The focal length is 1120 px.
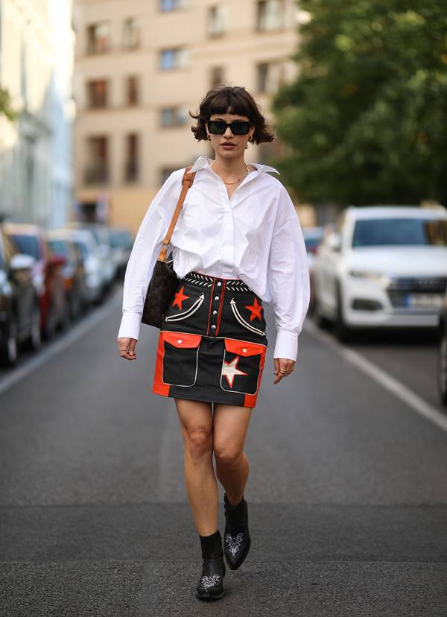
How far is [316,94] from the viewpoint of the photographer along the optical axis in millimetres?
31078

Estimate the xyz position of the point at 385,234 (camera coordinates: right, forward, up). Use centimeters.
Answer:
(234, 1617, 107)

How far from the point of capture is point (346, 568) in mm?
4766

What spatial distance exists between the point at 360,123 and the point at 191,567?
24.2 meters

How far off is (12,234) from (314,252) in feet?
18.6

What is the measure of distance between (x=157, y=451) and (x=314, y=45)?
27.7 m

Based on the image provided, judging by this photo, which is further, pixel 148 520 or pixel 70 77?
pixel 70 77

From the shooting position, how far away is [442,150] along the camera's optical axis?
22156mm

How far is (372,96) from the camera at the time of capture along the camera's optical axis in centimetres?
2836

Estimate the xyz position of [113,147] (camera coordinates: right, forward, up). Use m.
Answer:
(-6.53, 66.56, 9.59)

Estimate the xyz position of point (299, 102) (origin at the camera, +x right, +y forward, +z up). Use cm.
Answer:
(253, 3716, 684)

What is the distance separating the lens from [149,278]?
14.8 feet

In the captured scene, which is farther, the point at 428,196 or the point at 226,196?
the point at 428,196

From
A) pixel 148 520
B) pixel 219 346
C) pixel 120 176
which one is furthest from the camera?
pixel 120 176

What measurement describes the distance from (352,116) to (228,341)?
26.2 m

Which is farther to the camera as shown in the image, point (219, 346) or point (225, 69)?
point (225, 69)

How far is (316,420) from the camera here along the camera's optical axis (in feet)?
29.4

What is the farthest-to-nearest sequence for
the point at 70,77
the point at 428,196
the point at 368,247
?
the point at 70,77 → the point at 428,196 → the point at 368,247

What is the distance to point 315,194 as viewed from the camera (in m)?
32.5

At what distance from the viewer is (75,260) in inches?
867

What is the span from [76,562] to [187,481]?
76 cm

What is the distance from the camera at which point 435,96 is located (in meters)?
19.6

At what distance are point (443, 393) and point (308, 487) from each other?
11.1ft
